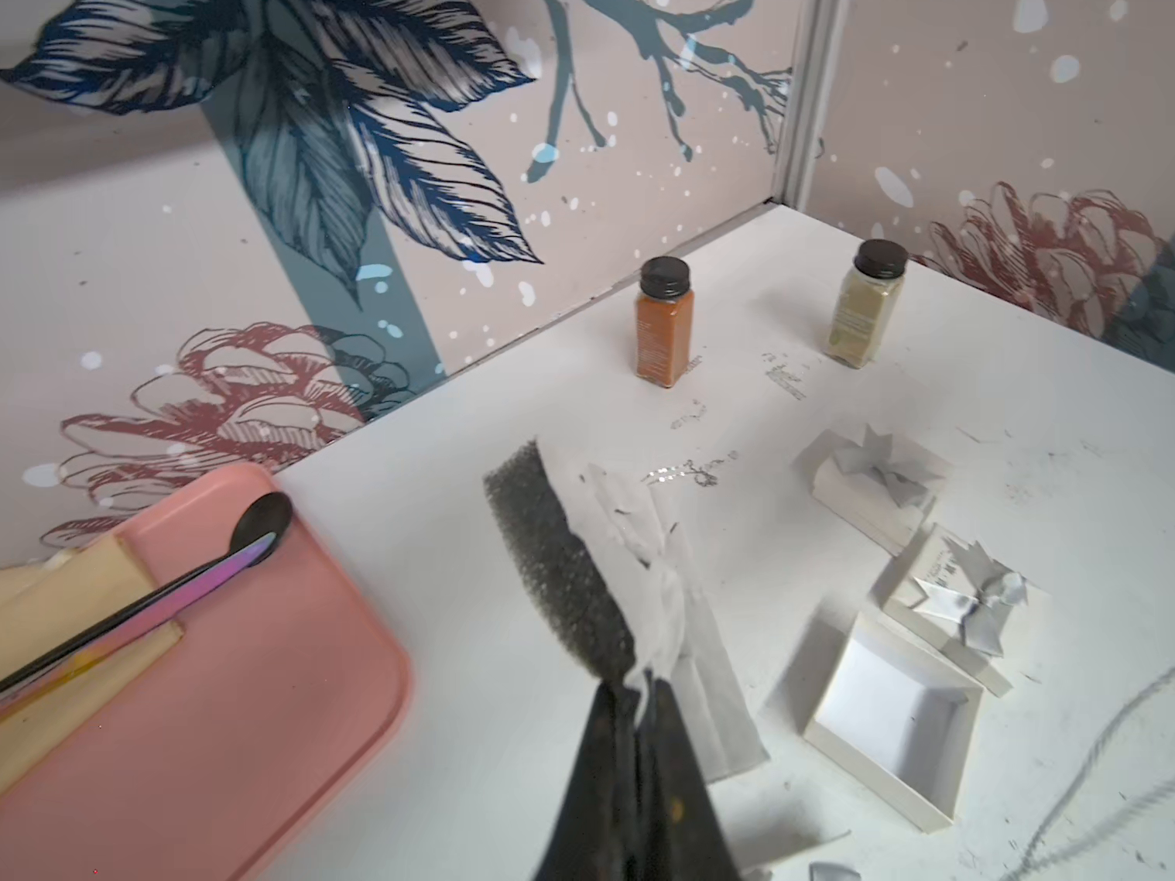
If a loop walks image rows from top to bottom, which of the pale spice jar or the dark foam insert does it hit last? The dark foam insert.
Turn this picture upside down. Is the pale spice jar then on the left or right of the dark foam insert? Left.
Which word wrongly describes where the pale spice jar is relative to the dark foam insert, right or left? Left.
Printing this photo line by line beginning at the top, would the dark foam insert start printing earlier than the pale spice jar? No.
